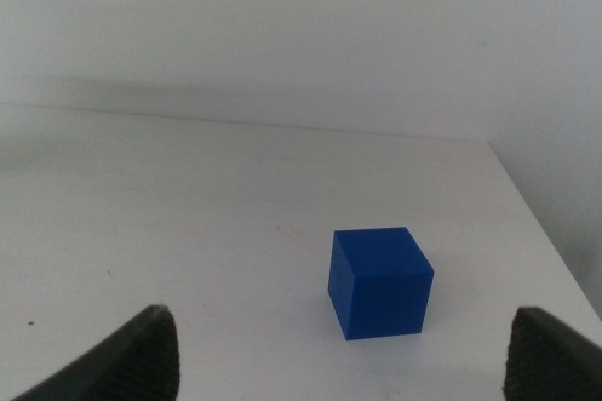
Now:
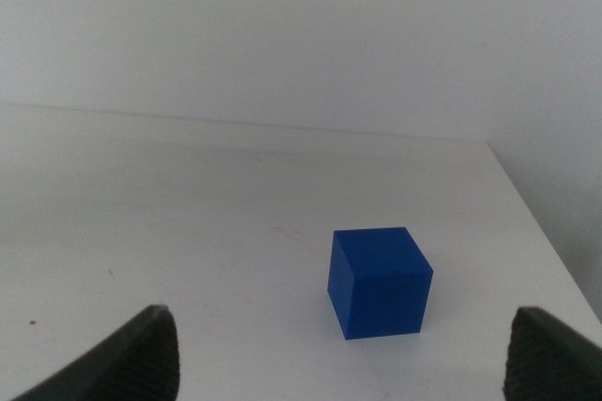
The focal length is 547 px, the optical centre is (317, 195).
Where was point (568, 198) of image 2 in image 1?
[569, 197]
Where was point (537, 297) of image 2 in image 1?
[538, 297]
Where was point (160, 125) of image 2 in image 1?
[160, 124]
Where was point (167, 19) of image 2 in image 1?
[167, 18]
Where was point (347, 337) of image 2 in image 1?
[347, 337]
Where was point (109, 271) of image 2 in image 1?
[109, 272]
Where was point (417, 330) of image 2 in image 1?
[418, 330]
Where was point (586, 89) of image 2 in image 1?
[587, 88]
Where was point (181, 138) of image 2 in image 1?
[180, 138]
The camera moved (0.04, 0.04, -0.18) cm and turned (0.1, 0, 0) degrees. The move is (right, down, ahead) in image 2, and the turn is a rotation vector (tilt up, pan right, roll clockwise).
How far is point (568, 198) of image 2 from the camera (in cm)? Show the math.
Same point in image 1: (569, 197)
Lens distortion: small
With the camera's turn undone = (569, 197) rotated by (-0.1, 0, 0) degrees = (569, 198)
Parallax in x = 569 - 568 = 1 px, too small to triangulate
Depth by eye: about 69.6 cm
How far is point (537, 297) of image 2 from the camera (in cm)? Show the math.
Same point in image 1: (538, 297)
Lens distortion: small
With the camera's turn undone = (538, 297) rotated by (-0.1, 0, 0) degrees = (538, 298)
Parallax in x = 538 - 537 = 1 px, too small to triangulate
Depth by eye: about 40.8 cm
